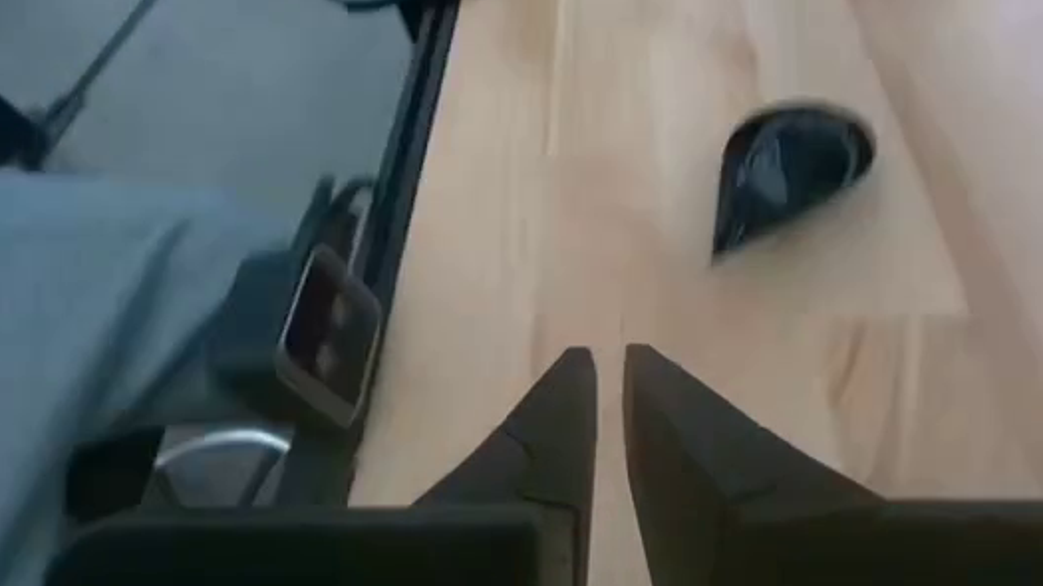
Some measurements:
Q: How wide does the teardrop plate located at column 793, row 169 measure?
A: I'd estimate 2.3 inches.
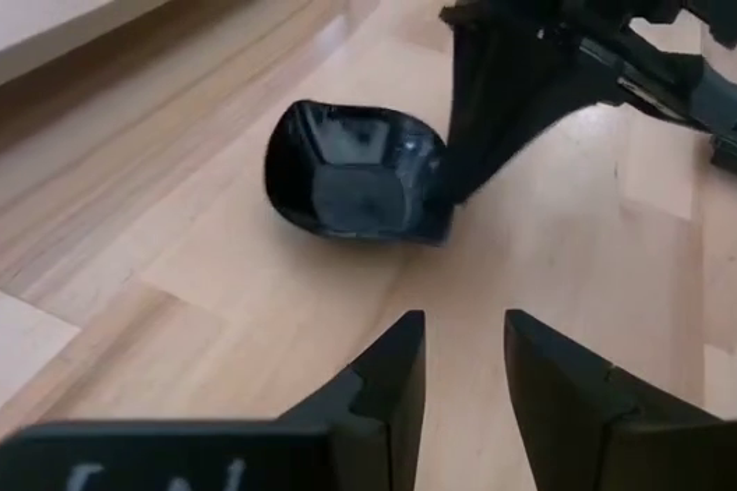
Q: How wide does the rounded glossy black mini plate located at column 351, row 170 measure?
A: I'd estimate 3.1 inches.
